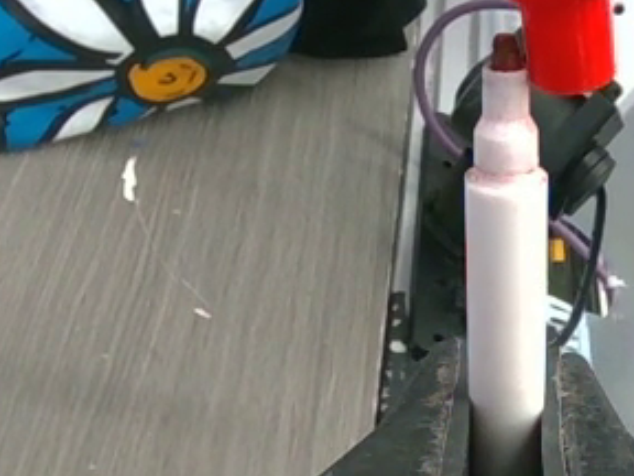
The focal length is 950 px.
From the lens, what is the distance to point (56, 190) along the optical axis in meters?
0.525

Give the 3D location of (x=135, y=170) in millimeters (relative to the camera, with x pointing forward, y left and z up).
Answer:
(549, 95, 36)

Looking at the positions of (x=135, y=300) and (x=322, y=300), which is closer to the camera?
(x=135, y=300)

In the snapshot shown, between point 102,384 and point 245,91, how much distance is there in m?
0.228

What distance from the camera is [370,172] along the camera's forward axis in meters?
0.606

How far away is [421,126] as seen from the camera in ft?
2.135

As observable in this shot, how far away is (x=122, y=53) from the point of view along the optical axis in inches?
20.11

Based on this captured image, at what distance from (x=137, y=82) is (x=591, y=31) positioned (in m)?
0.464

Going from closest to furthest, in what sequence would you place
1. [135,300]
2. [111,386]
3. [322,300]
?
[111,386] → [135,300] → [322,300]

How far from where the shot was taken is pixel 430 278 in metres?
0.552

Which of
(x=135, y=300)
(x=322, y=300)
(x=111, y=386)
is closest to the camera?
(x=111, y=386)

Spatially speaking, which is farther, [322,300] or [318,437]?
[322,300]

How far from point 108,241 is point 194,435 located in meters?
0.116

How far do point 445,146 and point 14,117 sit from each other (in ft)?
0.844

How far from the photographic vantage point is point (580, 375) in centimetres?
12.2

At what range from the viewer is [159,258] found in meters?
0.517

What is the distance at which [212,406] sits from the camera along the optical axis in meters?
0.470

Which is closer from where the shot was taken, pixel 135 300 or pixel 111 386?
pixel 111 386

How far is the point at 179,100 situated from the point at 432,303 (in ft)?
0.597

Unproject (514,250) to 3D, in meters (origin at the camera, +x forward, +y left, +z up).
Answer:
(0.100, -0.021, -0.001)

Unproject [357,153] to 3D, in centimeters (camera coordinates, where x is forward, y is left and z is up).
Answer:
(61.4, -2.8, 5.4)

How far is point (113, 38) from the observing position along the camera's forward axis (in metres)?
0.504
